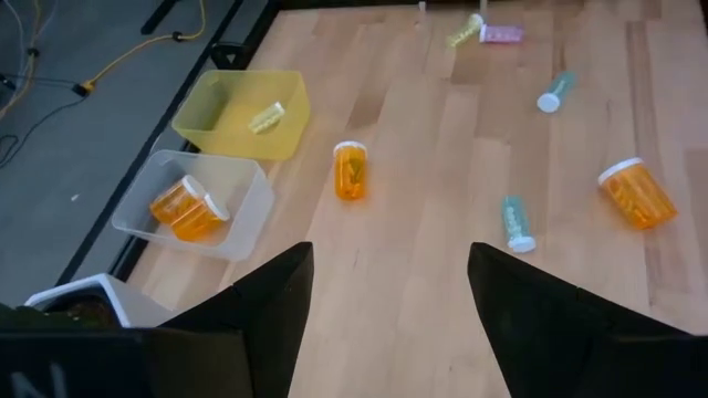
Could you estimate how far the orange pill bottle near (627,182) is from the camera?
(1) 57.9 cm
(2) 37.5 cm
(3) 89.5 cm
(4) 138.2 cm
(2)
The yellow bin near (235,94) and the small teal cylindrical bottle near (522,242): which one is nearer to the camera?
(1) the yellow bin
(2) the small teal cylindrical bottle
(2)
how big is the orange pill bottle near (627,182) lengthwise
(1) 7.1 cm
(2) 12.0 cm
(1)
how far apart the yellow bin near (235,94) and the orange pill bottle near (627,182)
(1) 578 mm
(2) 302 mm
(1)
